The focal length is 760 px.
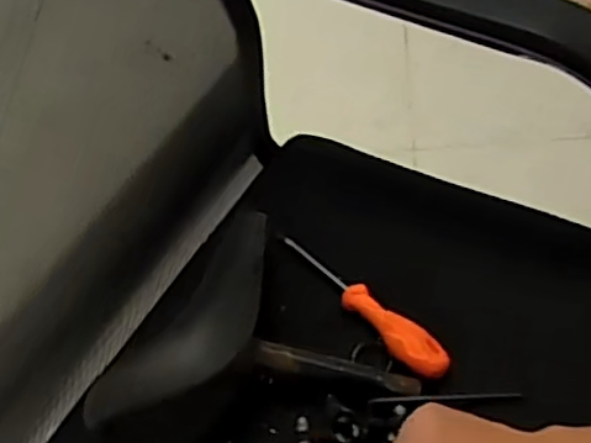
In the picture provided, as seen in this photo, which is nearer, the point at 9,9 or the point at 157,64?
the point at 9,9

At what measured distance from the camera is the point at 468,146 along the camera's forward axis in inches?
51.68

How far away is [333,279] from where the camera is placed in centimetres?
66.5

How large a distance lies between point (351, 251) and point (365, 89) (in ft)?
2.048

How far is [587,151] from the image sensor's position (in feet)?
4.215

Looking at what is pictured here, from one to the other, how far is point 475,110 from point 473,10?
75.5 cm

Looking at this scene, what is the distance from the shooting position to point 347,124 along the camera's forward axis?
4.232 ft

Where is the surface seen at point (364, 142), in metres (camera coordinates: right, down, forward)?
(0.120, -0.137, 1.316)

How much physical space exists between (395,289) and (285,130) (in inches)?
26.86

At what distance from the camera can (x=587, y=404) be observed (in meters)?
0.602

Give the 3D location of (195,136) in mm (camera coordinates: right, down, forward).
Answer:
(-97, -82, 736)

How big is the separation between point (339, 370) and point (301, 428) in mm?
53

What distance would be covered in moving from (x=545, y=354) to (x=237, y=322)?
257 millimetres

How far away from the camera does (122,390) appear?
528mm

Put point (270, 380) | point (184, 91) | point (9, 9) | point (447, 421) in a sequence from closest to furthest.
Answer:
1. point (447, 421)
2. point (9, 9)
3. point (270, 380)
4. point (184, 91)

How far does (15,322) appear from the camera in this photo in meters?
0.594

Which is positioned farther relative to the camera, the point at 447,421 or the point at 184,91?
the point at 184,91

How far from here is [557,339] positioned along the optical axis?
2.051ft

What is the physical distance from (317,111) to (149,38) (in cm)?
64.5

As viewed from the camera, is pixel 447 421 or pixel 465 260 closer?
pixel 447 421

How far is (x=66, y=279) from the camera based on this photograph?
626 mm

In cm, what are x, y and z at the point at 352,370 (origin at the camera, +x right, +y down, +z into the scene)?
(4.4, 11.6, 58.6)

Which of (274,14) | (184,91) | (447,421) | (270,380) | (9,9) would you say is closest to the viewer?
(447,421)
